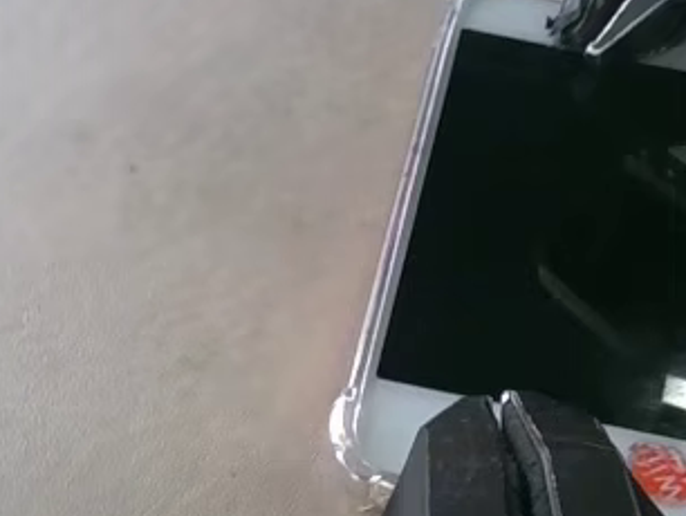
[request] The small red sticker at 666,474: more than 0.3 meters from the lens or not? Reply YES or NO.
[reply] NO
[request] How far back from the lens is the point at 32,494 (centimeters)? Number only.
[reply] 13.1
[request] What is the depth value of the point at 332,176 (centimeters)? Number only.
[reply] 17.2
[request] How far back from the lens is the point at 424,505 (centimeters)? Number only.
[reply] 6.8
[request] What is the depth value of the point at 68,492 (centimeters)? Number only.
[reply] 13.1
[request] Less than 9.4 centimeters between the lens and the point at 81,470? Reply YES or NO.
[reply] NO
